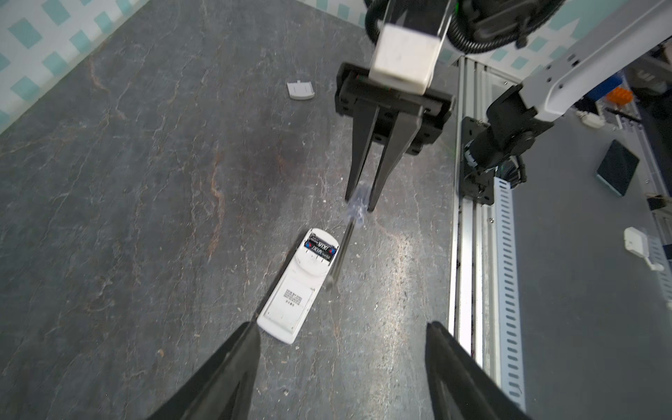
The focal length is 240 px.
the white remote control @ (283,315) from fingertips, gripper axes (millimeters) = 72 left / 173 down / 153 forward
